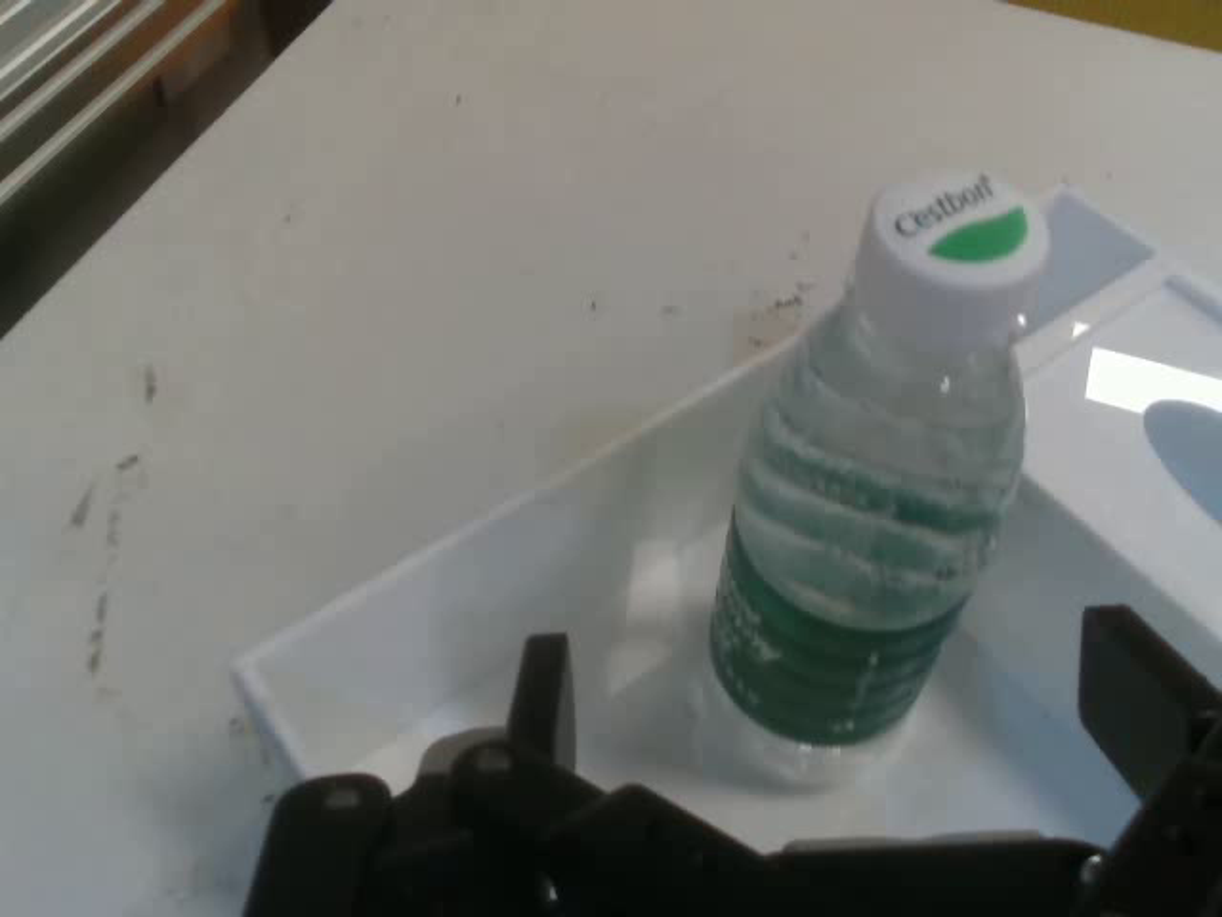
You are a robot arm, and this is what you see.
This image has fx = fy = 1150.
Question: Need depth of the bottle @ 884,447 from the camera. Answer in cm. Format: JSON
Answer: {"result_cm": 23.1}

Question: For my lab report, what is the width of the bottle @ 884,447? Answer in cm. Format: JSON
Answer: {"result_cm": 5.5}

